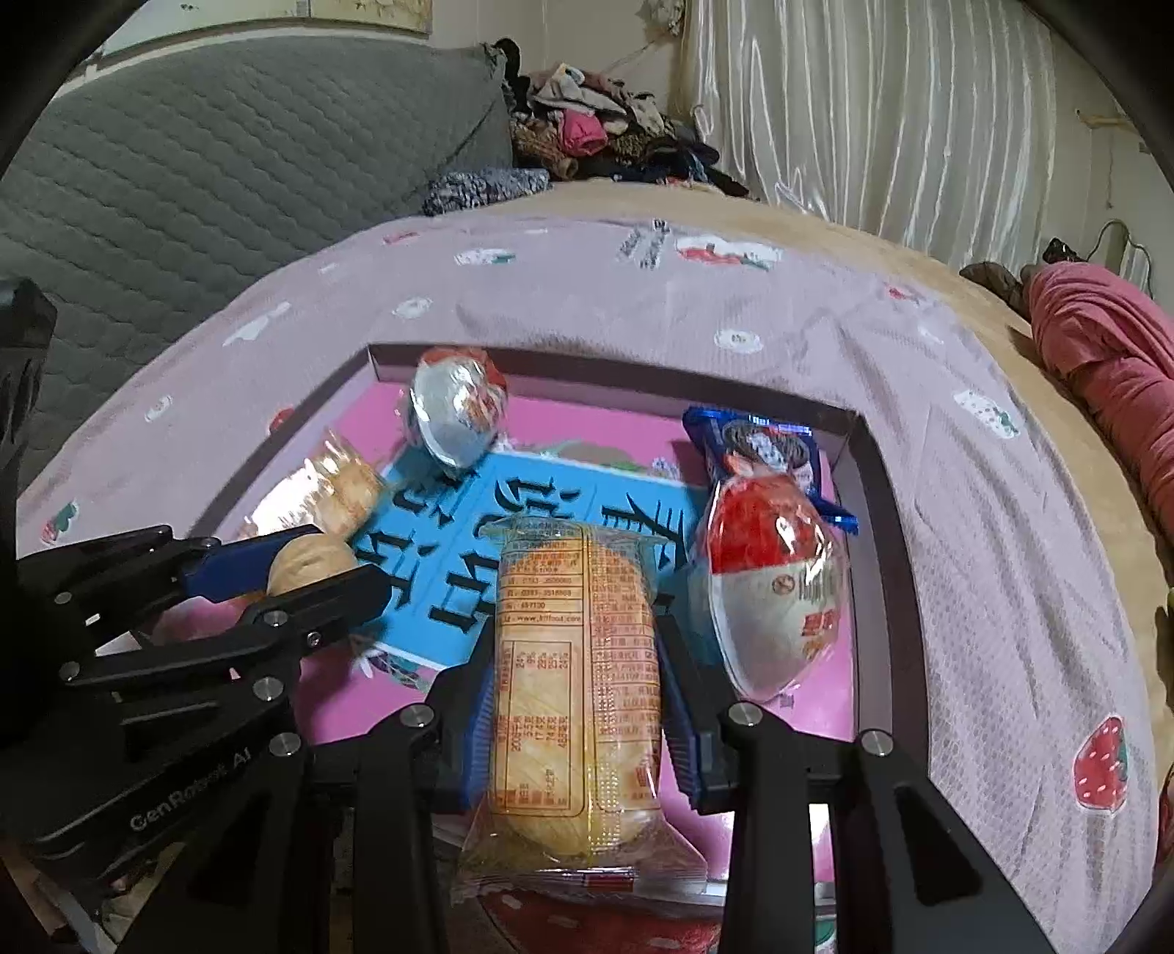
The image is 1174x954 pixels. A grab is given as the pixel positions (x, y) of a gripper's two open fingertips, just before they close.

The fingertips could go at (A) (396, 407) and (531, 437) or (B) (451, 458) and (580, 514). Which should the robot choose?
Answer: A

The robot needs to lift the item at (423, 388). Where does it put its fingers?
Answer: [[377, 436], [533, 423]]

